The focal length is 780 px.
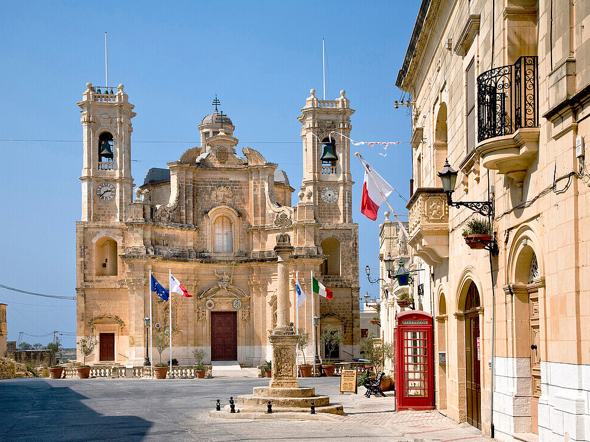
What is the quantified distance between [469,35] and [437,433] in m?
7.45

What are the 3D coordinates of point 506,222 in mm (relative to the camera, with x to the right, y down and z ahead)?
(3357, 24, 12302)

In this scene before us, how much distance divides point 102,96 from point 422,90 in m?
34.4

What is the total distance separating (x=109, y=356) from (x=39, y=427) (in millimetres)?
30904

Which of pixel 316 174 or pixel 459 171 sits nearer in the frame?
pixel 459 171

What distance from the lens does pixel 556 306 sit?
996 cm

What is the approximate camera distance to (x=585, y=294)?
357 inches

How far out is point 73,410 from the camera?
72.0 feet

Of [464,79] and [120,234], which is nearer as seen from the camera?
[464,79]

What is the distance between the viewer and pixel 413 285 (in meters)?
25.1

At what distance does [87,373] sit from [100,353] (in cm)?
651

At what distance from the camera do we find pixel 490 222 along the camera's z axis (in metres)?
13.1

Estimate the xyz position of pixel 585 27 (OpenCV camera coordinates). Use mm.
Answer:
(3457, -2306, 9214)

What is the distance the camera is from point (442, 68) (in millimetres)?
17599

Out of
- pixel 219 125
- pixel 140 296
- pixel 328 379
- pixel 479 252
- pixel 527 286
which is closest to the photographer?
pixel 527 286

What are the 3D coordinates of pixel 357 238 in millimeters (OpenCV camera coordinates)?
(4038, 1117, 50546)

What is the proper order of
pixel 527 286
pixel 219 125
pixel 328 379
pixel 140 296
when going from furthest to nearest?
pixel 219 125, pixel 140 296, pixel 328 379, pixel 527 286

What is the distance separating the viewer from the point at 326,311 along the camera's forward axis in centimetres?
4982

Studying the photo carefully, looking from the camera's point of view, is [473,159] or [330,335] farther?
[330,335]

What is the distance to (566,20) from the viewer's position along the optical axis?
970 cm

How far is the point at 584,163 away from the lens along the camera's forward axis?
9082 mm

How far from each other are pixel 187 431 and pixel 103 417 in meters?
4.14

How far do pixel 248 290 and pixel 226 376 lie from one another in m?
7.81
